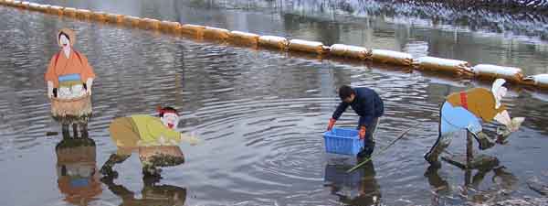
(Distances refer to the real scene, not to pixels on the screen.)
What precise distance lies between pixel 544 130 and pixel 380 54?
6827 mm

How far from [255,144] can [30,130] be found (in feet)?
12.8

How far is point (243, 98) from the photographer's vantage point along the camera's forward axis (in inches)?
485

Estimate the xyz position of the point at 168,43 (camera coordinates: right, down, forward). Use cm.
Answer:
(-357, -201, 2133)

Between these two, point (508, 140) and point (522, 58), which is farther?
point (522, 58)

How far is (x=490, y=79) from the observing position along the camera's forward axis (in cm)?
1374

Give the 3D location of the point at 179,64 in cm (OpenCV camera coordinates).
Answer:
(-254, -103, 1695)

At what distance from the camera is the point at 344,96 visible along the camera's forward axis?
24.3 ft

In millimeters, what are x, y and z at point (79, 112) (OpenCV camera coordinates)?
(-2778, 131, 9023)

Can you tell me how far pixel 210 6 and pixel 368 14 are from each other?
10.7 meters

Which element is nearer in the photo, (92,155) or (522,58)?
(92,155)

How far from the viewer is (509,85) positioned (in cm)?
1321

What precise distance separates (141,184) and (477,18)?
22278mm

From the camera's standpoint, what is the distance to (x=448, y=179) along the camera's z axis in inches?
299

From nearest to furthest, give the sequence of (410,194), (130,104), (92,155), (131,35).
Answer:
(410,194) < (92,155) < (130,104) < (131,35)

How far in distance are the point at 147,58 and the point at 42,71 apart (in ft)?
9.87

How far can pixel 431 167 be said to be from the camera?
314 inches

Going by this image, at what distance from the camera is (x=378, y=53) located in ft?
53.3

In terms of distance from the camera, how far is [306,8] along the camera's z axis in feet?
112

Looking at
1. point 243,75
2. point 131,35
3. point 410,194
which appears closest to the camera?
point 410,194

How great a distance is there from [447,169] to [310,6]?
2801cm

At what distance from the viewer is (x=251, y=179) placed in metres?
7.76

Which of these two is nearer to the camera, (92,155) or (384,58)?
(92,155)
